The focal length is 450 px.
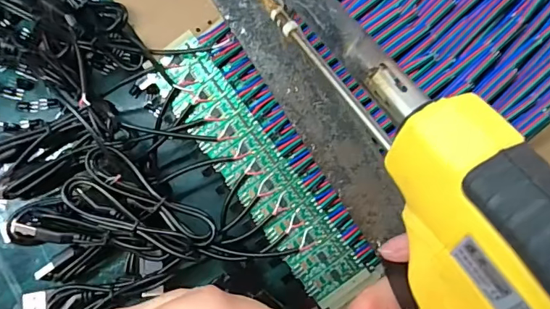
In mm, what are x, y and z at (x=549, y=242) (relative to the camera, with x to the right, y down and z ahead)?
(64, 21, 102)

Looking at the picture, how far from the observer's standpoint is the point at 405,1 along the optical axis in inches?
9.34

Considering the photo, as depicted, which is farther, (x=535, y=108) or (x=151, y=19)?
(x=151, y=19)

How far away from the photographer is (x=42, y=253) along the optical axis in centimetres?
26.6

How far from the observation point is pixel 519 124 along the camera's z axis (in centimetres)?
23.1

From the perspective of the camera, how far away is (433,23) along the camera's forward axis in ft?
0.77

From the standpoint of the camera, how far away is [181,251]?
9.48 inches

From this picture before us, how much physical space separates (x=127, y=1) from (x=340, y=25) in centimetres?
15.7

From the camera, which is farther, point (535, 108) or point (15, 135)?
point (15, 135)

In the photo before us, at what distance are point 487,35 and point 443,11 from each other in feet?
0.09

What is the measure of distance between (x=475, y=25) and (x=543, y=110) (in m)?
0.06

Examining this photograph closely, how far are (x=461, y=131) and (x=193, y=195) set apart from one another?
0.19 meters

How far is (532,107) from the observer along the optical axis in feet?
0.75

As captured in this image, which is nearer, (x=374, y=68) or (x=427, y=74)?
(x=374, y=68)

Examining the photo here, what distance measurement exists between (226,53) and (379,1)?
0.283ft

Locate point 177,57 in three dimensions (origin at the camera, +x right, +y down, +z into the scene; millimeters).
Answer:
(-52, -52, 247)

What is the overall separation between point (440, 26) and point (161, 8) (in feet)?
0.50

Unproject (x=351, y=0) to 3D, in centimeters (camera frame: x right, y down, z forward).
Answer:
(4.1, -8.2, 23.9)

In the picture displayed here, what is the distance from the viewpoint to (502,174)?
111mm

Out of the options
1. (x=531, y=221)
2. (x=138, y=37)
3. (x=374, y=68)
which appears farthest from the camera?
(x=138, y=37)

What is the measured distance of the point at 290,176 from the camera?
9.65 inches

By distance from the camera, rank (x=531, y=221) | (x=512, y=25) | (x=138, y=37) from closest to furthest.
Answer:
(x=531, y=221)
(x=512, y=25)
(x=138, y=37)

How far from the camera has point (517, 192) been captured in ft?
0.36
